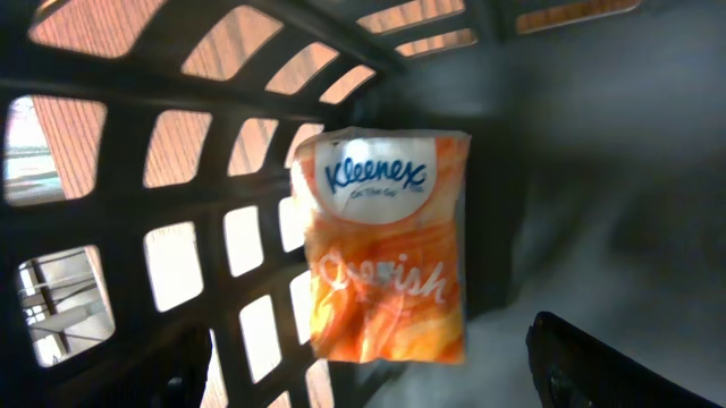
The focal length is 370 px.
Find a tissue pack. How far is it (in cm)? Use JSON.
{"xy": [386, 245], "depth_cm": 10.8}
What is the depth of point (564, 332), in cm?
8.1
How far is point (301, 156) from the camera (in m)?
0.109
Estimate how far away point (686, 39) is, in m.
0.091
